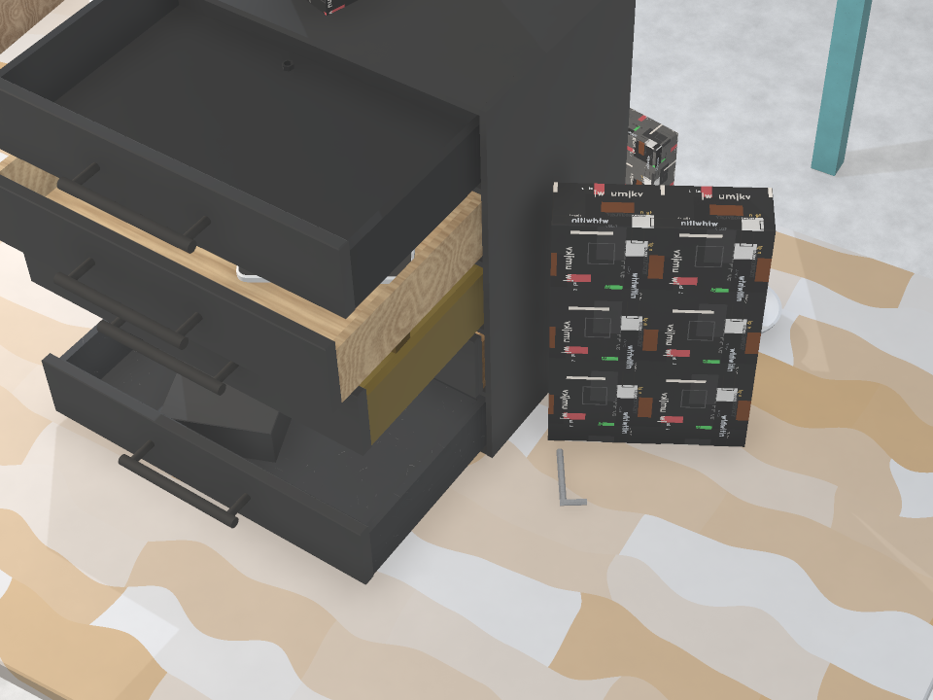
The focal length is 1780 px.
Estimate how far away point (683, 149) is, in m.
3.418
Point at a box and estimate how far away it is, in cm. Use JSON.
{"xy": [656, 311], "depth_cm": 157.9}
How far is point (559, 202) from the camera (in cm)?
152.9
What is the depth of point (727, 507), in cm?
165.9
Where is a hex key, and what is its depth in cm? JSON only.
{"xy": [563, 483], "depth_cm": 167.6}
